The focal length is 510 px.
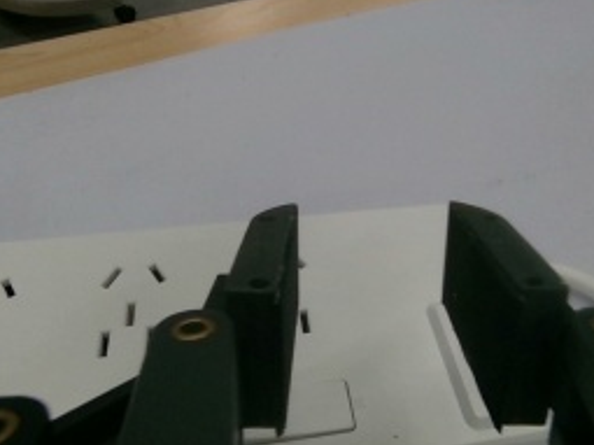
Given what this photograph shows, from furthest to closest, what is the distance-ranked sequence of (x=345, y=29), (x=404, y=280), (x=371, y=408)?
(x=345, y=29) > (x=404, y=280) > (x=371, y=408)

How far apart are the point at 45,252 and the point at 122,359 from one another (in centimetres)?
5.0

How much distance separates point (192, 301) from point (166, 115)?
0.14 metres

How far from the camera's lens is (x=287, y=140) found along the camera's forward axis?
24.7 cm

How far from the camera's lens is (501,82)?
11.35 inches

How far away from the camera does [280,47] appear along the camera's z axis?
1.017 feet

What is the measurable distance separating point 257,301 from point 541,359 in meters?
0.04

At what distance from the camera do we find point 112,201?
21.8cm

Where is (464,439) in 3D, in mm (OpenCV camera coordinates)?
(42, 55, 126)

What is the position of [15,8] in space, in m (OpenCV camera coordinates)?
(-0.839, -0.640, 1.534)

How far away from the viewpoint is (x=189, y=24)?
1.218 feet

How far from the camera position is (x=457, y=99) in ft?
0.90

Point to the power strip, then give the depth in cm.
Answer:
(61,311), 15.1 cm

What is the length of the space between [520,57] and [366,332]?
243 mm

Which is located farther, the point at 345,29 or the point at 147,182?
the point at 345,29

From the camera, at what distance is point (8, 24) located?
63.25 inches

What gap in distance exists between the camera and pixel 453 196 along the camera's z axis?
222mm

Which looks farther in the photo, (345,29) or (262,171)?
(345,29)
